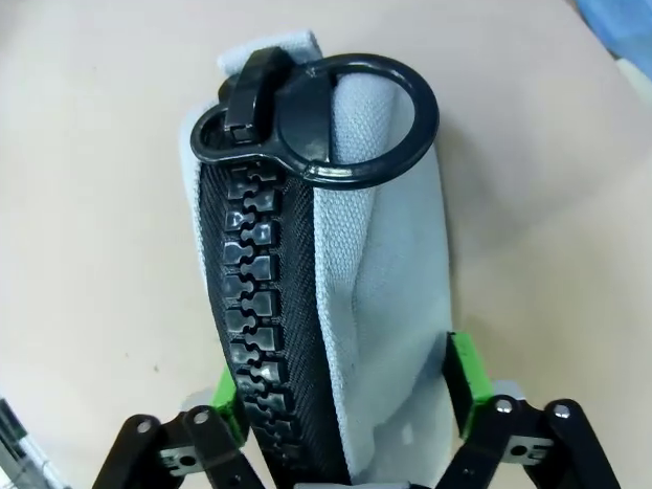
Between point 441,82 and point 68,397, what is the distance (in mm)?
359

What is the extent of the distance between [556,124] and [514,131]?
0.021m

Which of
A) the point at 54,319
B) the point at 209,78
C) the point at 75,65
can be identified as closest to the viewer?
the point at 209,78

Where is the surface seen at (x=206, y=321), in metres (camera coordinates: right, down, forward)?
(-0.067, 0.043, 0.203)

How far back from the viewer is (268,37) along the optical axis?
166 millimetres

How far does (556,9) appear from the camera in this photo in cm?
12.9

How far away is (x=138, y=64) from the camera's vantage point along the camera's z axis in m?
0.187

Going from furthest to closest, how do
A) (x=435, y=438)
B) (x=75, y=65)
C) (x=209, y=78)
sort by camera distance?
(x=75, y=65), (x=209, y=78), (x=435, y=438)

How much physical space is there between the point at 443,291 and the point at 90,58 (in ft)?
0.815

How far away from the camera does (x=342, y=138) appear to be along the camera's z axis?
3.22 inches

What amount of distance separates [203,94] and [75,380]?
0.807 feet

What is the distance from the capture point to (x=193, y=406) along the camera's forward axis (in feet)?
0.321

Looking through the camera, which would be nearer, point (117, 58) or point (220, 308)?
point (220, 308)

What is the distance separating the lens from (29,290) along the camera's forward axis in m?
0.249

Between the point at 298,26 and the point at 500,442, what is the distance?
182 mm

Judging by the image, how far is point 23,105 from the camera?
219 mm

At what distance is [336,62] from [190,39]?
13.2 centimetres

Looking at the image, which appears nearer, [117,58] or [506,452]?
[506,452]

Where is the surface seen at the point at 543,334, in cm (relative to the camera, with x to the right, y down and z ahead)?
(10.3, 4.2, 15.7)

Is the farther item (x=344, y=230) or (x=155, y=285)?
(x=155, y=285)

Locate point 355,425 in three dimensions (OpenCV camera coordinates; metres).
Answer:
(0.007, 0.045, 0.088)

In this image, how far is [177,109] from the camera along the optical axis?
0.185 m

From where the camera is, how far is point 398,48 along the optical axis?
0.153 meters
